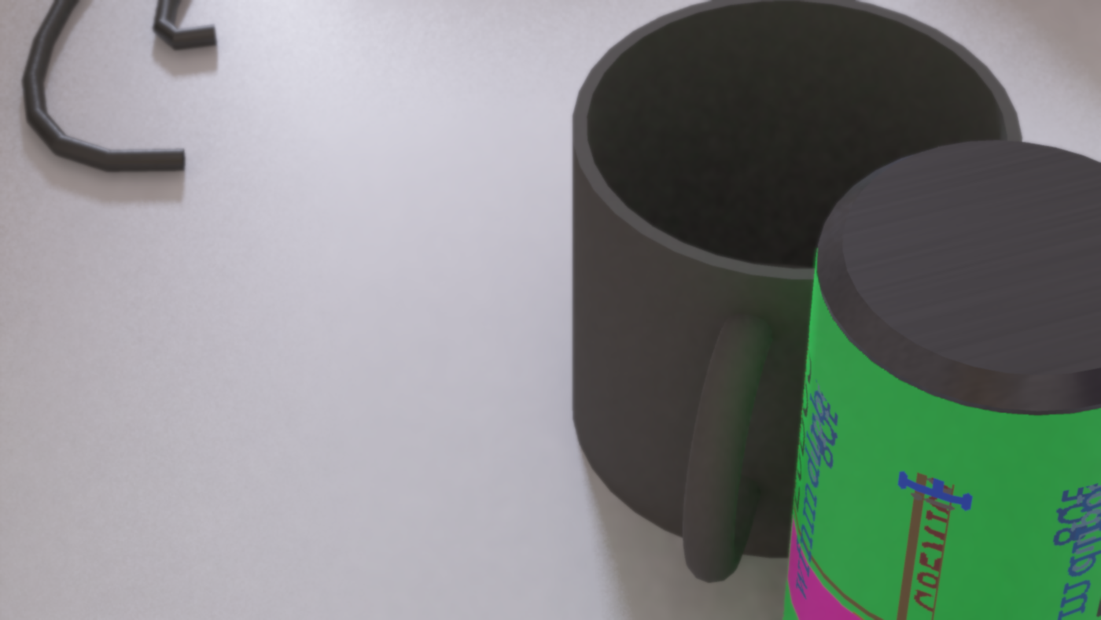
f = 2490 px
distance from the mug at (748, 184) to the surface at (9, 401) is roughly 17.4 centimetres
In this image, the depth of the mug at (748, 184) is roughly 57.0 centimetres.
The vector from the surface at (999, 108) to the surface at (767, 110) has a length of 6.4 centimetres.
